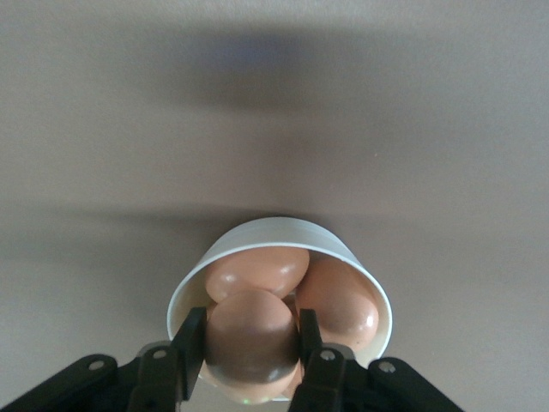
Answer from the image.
(1) Given 23cm, is the egg at pixel [250, 336] nearer the camera than that?
Solution: yep
(2) Would you say the spot at [515, 29] sits under 10cm away from the camera?
Solution: nope
(3) Is it the spot at [277, 208] or the spot at [340, 28] that's closer to the camera?
Solution: the spot at [340, 28]
(4) how far away is the spot at [380, 129] from the camera in this shot
Solution: approx. 17.0cm
(5) How much distance separates the camera from the spot at [185, 184]?
Solution: approx. 18.4cm
(6) From where this photo was taken, how far away is the spot at [195, 57]?
Solution: approx. 15.4cm
(7) How far do you reckon the egg at pixel [250, 336] is from the spot at [151, 97]?
Solution: approx. 12.1cm
(8) distance from camera to the spot at [151, 97]?
Solution: approx. 16.3cm
